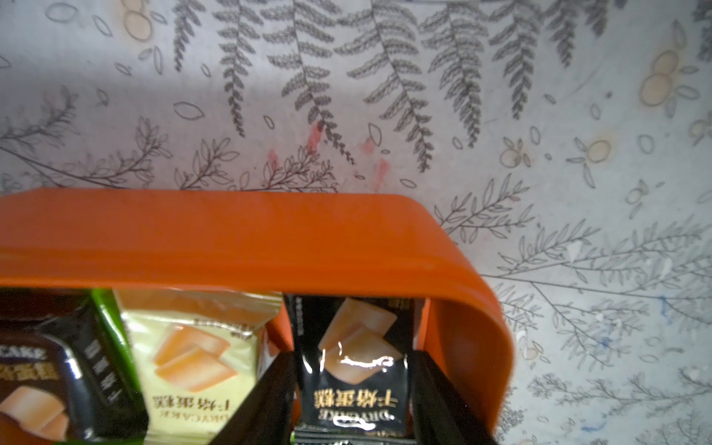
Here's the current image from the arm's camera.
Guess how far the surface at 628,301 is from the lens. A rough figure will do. 12 centimeters
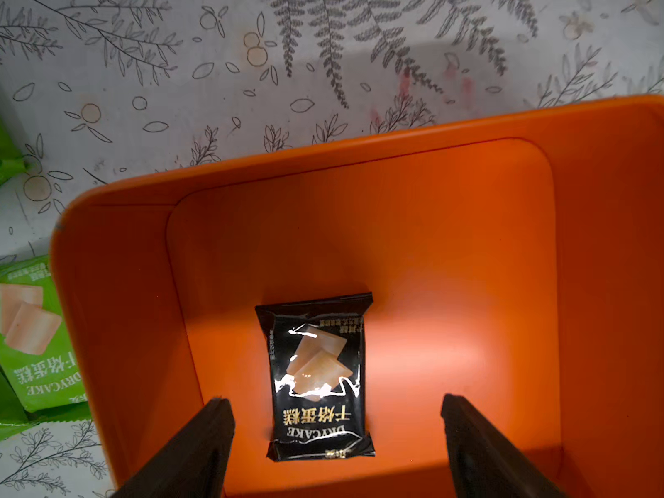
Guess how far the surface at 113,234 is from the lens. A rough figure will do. 10 centimeters
